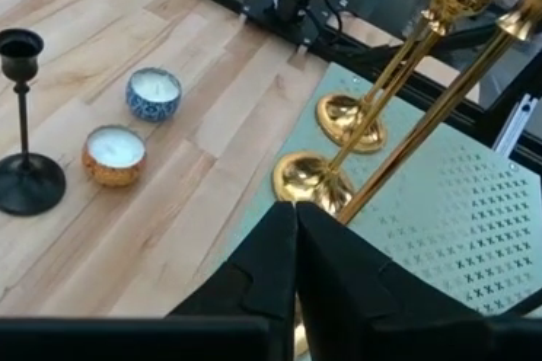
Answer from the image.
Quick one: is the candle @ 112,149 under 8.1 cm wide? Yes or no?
yes

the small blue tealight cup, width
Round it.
6 cm

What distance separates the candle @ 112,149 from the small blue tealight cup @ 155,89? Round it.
11 cm

